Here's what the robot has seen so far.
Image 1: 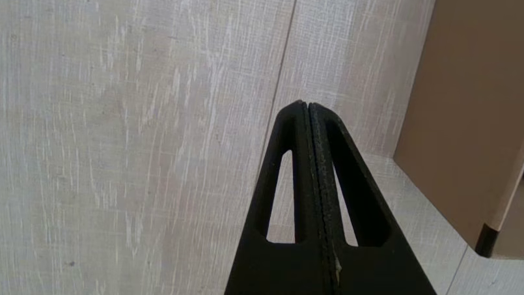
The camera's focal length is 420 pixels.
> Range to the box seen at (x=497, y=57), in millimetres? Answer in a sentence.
It's about 226mm away.
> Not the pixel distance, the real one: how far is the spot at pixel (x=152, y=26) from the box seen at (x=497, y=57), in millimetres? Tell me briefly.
210mm
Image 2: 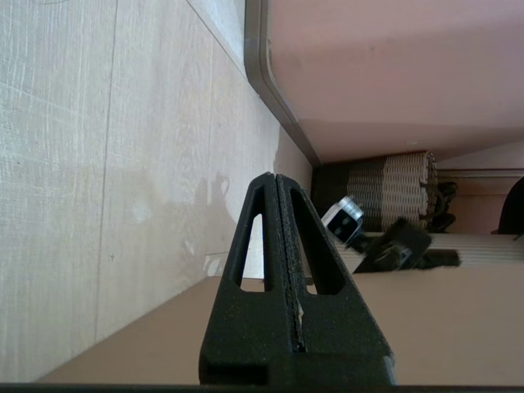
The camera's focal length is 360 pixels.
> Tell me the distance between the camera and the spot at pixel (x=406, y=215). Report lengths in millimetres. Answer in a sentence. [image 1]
It's about 364mm away.
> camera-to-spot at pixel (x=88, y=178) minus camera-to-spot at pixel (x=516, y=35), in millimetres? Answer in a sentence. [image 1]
I'd say 99mm.
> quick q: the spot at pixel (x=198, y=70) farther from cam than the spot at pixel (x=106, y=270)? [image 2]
Yes
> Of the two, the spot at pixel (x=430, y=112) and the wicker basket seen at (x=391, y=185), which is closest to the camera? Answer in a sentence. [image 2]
The closer one is the spot at pixel (x=430, y=112).
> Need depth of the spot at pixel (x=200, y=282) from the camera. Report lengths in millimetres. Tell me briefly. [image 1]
Looks like 361mm.
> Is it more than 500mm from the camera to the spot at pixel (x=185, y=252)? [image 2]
No
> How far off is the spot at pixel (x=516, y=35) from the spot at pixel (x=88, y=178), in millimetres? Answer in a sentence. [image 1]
My estimate is 289mm.
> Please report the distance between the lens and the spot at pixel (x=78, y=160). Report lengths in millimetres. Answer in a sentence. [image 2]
The spot at pixel (x=78, y=160) sits about 260mm away.
